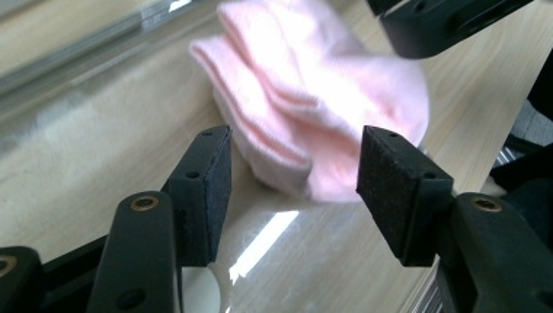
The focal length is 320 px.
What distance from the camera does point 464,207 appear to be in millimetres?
62

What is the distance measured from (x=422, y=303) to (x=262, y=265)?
95mm

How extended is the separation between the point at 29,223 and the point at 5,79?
2.13 inches

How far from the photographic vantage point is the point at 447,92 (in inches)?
8.47

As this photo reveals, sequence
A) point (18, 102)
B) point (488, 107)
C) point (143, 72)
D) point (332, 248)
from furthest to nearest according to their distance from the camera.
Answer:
point (488, 107) > point (332, 248) > point (143, 72) > point (18, 102)

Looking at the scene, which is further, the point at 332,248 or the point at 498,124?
the point at 498,124

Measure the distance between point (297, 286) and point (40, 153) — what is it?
11.9 cm

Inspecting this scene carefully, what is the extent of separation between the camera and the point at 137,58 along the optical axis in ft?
0.448

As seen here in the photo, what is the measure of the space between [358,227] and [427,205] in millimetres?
103

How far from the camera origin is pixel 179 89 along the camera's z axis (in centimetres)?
14.1

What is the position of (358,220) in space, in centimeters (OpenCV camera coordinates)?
(4.3, 3.3, 16.6)

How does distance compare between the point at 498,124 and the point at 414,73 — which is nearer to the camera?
the point at 414,73

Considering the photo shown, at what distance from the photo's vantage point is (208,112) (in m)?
0.145

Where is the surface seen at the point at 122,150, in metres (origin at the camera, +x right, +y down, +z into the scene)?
(-0.062, -0.002, 0.127)

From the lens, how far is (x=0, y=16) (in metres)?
0.115

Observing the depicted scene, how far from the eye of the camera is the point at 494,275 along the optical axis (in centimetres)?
4.6

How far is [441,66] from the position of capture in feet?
0.715

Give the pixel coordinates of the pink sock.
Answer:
[316,99]
